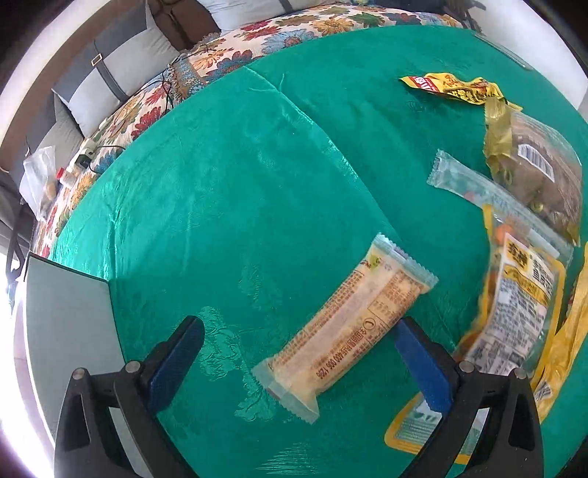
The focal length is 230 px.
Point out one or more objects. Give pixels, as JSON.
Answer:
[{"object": "small yellow packet", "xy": [452, 86]}, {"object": "clear sachet", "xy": [467, 184]}, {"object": "grey flat box wall", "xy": [70, 331]}, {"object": "clear wrapper", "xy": [349, 327]}, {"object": "brown-and-gold bag", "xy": [540, 166]}, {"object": "yellow-edged clear pouch", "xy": [515, 316]}]

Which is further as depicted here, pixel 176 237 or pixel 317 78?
pixel 317 78

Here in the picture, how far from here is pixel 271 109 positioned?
18.7cm

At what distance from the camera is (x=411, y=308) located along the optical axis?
11.4 centimetres

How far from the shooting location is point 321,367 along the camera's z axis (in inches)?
4.01

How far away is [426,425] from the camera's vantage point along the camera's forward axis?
7.9 centimetres

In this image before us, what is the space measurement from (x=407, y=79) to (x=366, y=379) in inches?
10.46

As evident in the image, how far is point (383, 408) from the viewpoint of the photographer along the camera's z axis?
10.0cm

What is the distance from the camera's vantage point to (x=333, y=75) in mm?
189

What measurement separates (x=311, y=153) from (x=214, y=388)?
0.593 ft

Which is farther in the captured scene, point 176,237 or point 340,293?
point 176,237

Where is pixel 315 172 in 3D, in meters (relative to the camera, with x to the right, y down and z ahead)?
(0.013, -0.056, 0.153)

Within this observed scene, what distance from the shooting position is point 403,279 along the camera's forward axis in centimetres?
11.1

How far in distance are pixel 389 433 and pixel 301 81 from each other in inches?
12.43

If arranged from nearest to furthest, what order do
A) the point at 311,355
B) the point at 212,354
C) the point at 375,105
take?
the point at 311,355
the point at 212,354
the point at 375,105

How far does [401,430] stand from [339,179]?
160mm

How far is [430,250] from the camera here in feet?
0.394

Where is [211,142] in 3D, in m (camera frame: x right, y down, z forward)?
(-0.083, -0.107, 0.191)
